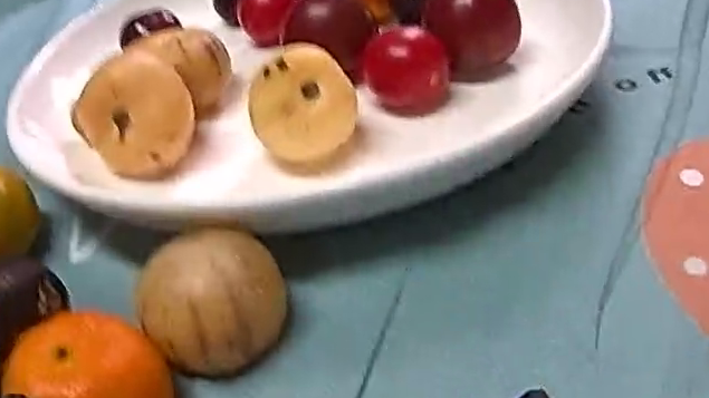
**Give your best guess for how wide the tan round fruit at column 211, row 300 is. (in mm)**
39 mm

**The tan round fruit at column 211, row 300 — depth (mm)?**
174 mm

**Order the dark red fruit at column 471, row 13 and the white oval plate at column 471, row 144 by distance to the camera: which is closest?**
the white oval plate

**Distance from the dark red fruit at column 471, row 13 to the white oval plate at column 471, row 144 (mm)?**
84 mm

